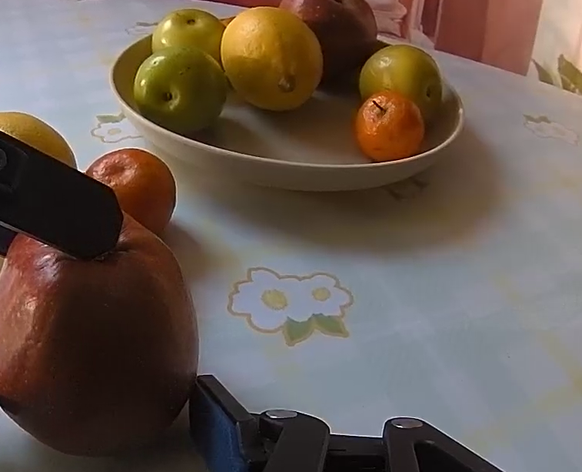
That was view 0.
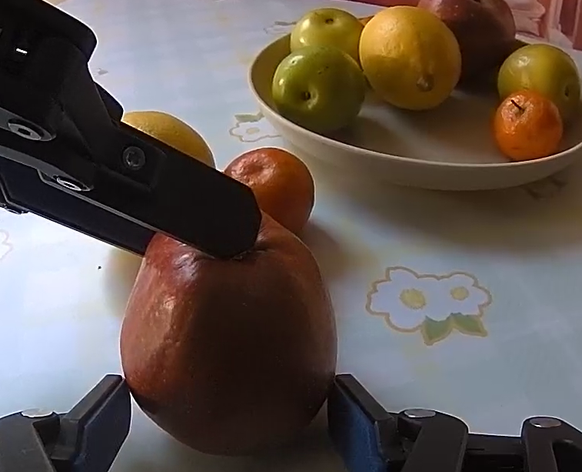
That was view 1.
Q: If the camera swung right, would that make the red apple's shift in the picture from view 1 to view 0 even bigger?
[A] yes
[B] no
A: A
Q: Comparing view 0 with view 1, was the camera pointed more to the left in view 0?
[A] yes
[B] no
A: B
